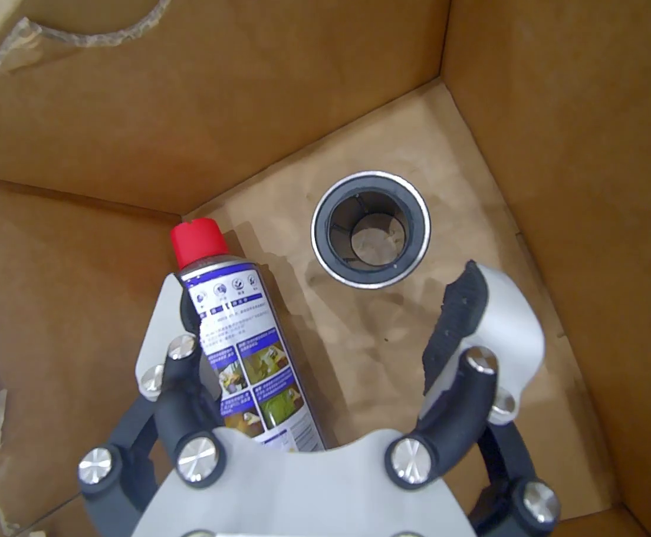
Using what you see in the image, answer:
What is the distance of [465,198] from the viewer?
6.91 inches

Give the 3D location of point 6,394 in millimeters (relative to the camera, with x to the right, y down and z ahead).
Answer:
(-123, 49, 94)

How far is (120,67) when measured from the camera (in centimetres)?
9.6

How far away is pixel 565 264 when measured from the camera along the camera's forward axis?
0.133m

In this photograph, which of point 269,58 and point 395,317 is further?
point 395,317

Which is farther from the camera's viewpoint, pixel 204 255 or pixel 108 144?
pixel 204 255

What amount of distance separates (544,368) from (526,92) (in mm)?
151

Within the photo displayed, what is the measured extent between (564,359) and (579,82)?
15.1 centimetres

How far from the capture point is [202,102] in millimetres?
128

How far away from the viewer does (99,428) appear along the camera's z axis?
0.122 m

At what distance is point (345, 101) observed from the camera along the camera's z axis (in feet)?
0.553

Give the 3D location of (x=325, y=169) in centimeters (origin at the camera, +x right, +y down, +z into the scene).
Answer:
(-0.3, -7.0, 19.9)

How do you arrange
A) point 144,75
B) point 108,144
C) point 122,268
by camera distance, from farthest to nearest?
point 122,268
point 108,144
point 144,75

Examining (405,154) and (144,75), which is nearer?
(144,75)

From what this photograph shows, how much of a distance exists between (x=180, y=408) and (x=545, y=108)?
0.152 m

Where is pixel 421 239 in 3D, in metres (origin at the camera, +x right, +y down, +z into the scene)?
(0.039, -0.012, 0.118)

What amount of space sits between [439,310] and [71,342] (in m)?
0.200

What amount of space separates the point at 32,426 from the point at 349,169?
0.209m

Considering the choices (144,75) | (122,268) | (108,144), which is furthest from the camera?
(122,268)

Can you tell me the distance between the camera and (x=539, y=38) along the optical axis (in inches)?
3.37

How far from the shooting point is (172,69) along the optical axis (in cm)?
10.6

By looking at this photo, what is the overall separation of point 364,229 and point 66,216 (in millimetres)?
172

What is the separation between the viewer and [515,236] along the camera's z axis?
168 mm
